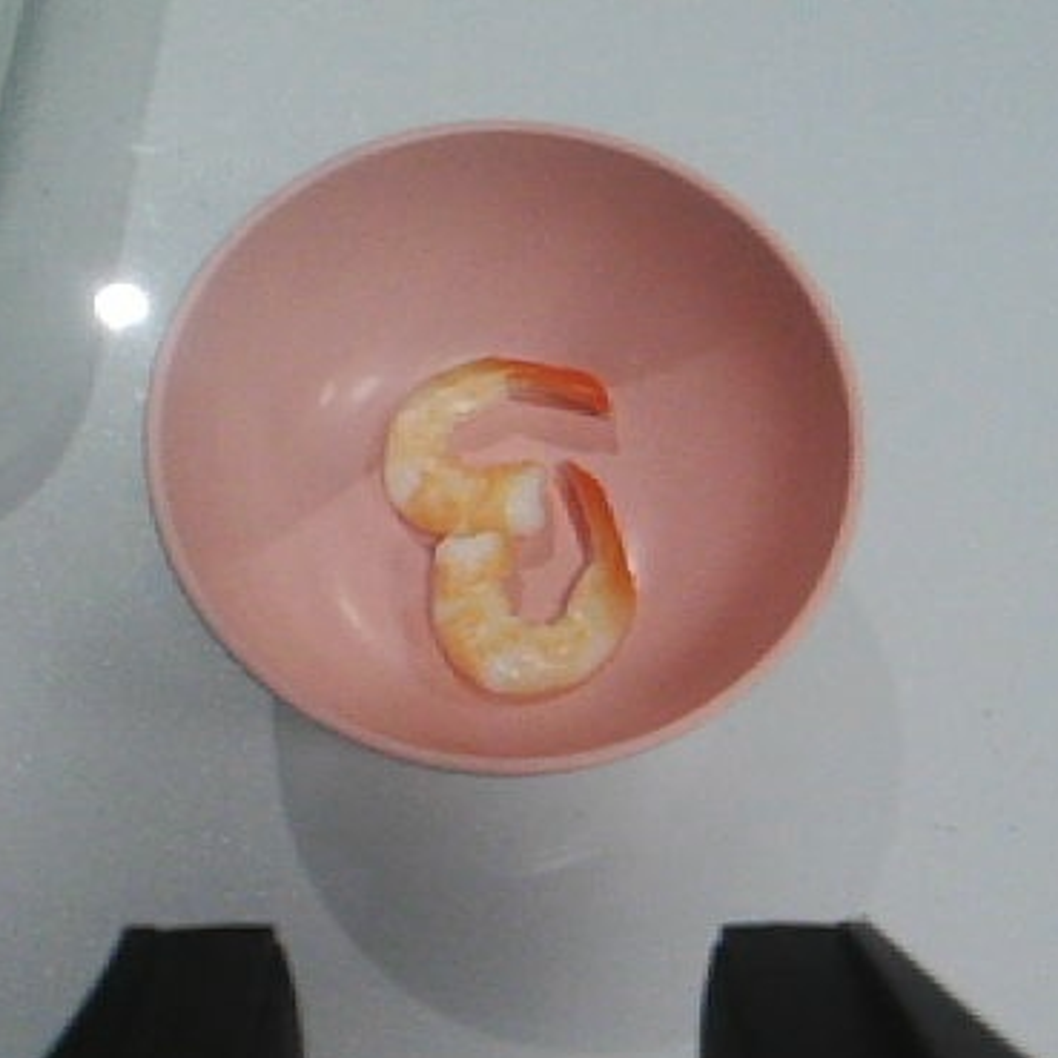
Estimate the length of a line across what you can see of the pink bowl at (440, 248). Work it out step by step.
True span ≈ 13.5 cm
Edge pixels: (147, 448), (855, 448)
Span in the image = 855 - 147 = 708 px
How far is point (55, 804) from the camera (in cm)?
30.3
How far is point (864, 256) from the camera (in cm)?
35.2
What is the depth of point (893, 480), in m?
0.333
